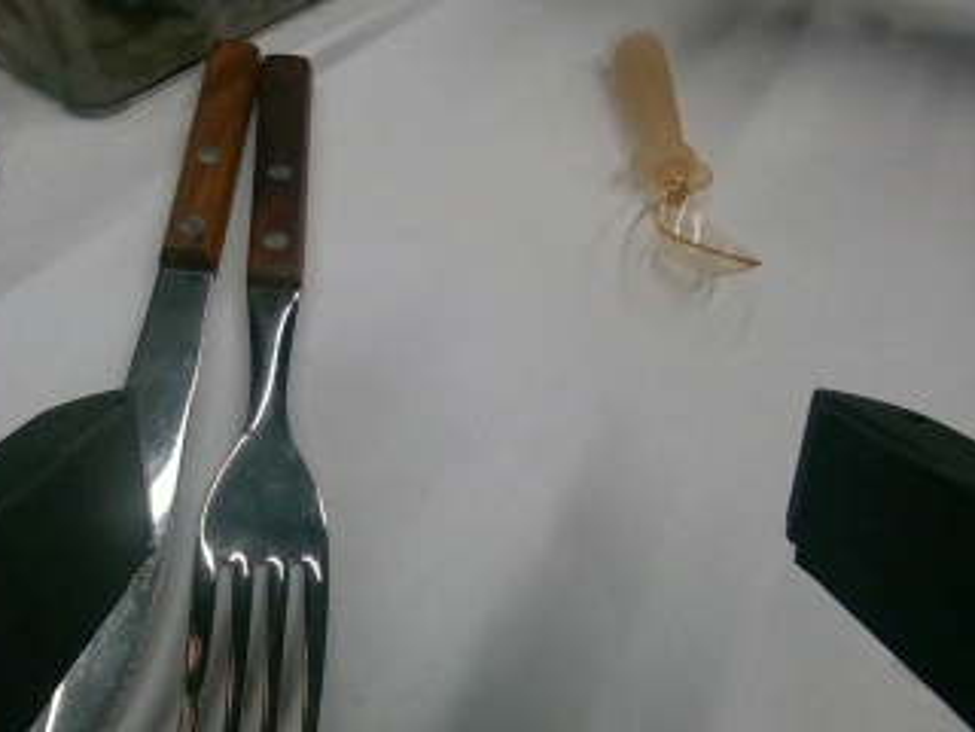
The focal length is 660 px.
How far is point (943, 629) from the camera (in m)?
0.063
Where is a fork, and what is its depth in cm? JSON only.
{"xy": [263, 532], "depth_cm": 12.5}
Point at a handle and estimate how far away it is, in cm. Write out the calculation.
Location: (226, 99)
Opposite edges: (188, 150), (238, 162)
Size in pixels = sqrt((238 - 188)^2 + (162 - 150)^2) = 51 px
Actual size ≈ 1.4 cm
Depth = focal length * actual size / size in pixels = 660 * 1.4 / 51 = 18.1 cm
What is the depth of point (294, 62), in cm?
20.8
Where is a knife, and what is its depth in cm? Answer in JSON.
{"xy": [163, 367], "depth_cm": 14.2}
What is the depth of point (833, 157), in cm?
24.1
